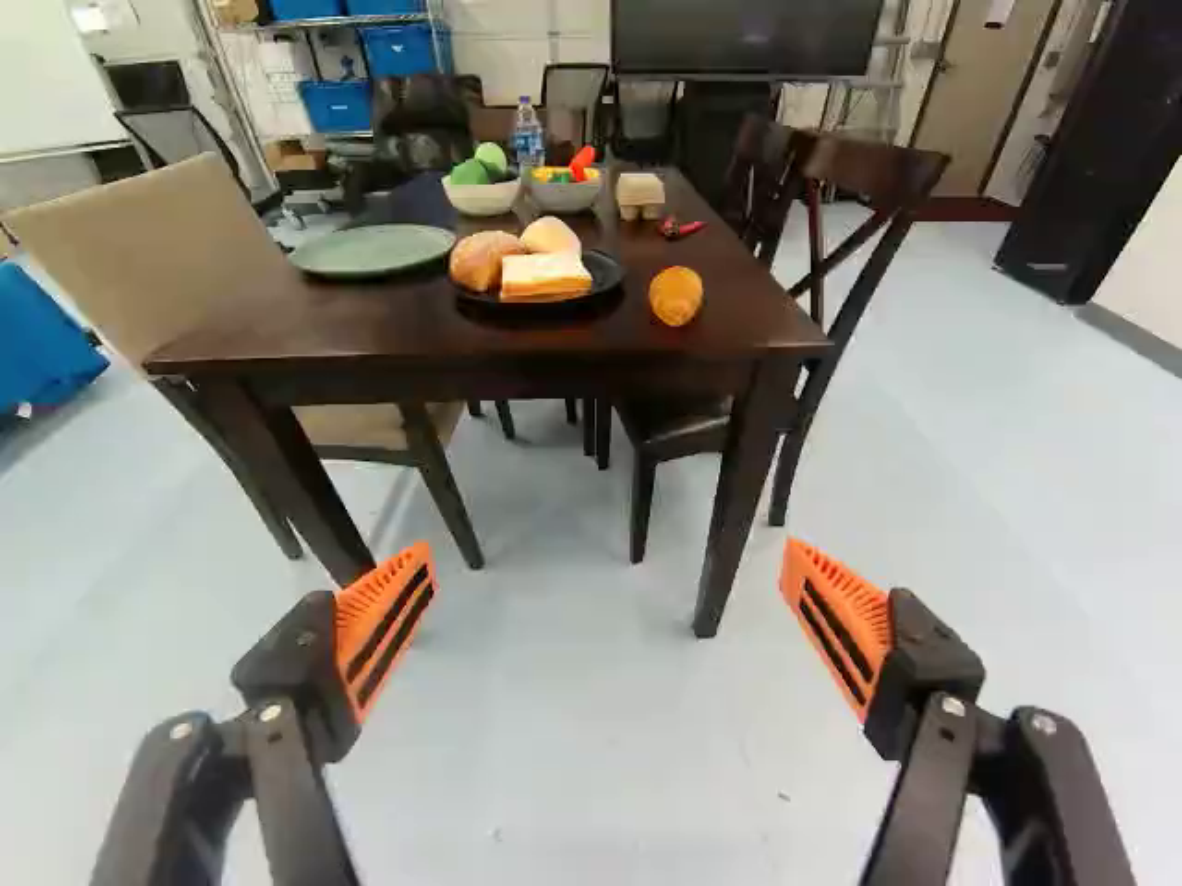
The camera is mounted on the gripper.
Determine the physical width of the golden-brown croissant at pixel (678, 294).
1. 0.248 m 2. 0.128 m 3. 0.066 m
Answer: 3
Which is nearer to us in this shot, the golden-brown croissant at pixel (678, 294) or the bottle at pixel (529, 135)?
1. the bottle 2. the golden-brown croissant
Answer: 2
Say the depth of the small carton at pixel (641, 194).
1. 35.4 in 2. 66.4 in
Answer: 1
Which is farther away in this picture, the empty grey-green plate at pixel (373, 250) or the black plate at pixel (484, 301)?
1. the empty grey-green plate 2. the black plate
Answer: 1
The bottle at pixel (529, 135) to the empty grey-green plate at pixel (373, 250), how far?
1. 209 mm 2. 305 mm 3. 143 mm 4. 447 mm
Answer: 4
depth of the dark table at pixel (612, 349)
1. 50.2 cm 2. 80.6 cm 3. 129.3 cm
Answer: 1
